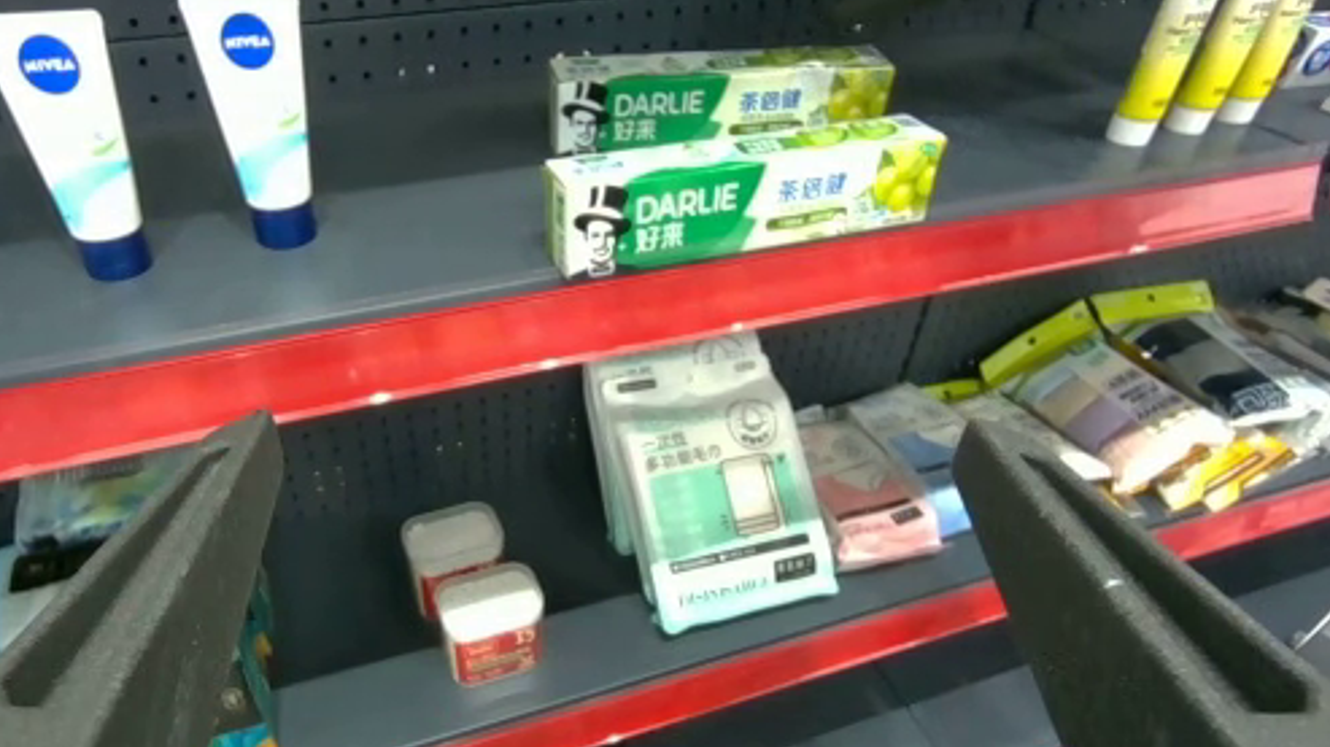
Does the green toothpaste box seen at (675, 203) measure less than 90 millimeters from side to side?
Yes.

